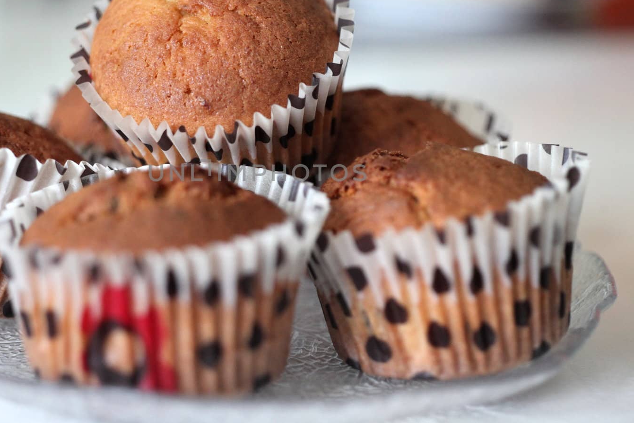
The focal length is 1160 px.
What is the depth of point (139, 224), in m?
0.251
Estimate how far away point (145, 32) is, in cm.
31.6
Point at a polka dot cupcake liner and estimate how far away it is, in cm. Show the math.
Location: (165, 300)
Endpoints: (17, 315), (299, 281)
Size in the image = √((299 - 17)² + (315 - 281)²) = 284 px
Physical size ≈ 6.0 cm
Distance from the camera = focal length × physical size / size in the image = 1160 × 6.0 / 284 = 24.5 cm
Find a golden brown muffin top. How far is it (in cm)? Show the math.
Location: (151, 213)
Endpoints: (31, 224), (274, 204)
Size in the image = √((274 - 31)² + (224 - 204)²) = 244 px
Physical size ≈ 5.4 cm
Distance from the camera = focal length × physical size / size in the image = 1160 × 5.4 / 244 = 25.7 cm
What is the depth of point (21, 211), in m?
0.277
